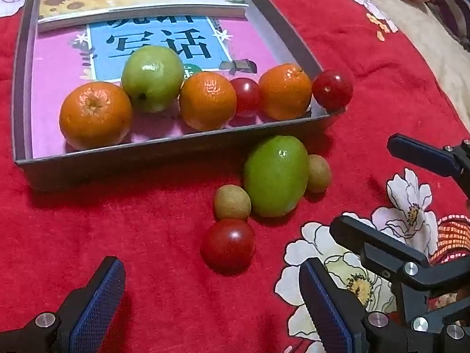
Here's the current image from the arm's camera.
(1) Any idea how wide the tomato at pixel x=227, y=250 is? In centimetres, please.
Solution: About 2.9 cm.
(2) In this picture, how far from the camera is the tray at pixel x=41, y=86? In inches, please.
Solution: About 6.6 in.
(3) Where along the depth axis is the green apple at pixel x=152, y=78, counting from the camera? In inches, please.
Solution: About 5.9 in.
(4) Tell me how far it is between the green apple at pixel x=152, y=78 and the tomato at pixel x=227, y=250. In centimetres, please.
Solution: About 10.4 cm.
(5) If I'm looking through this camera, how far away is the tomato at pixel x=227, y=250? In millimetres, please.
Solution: About 154 mm.
